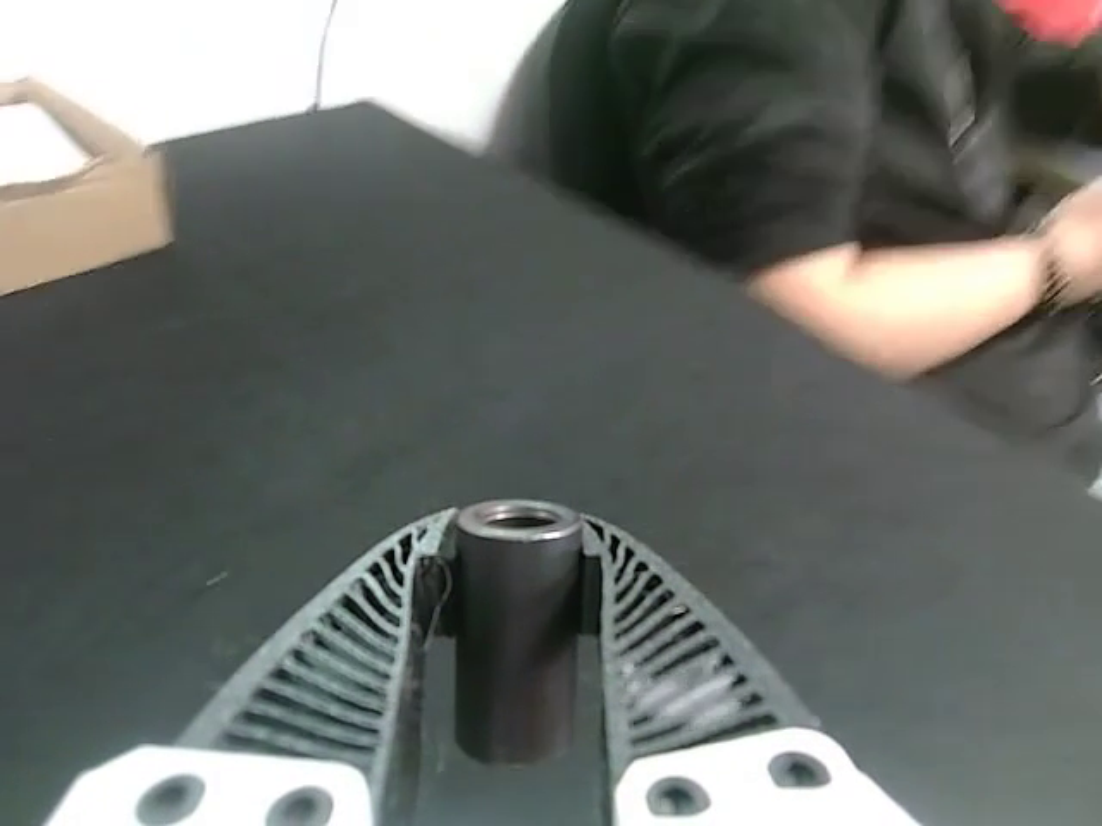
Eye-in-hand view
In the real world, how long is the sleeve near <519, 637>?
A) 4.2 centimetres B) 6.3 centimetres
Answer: A)
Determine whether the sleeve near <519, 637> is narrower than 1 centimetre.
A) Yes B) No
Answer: B)
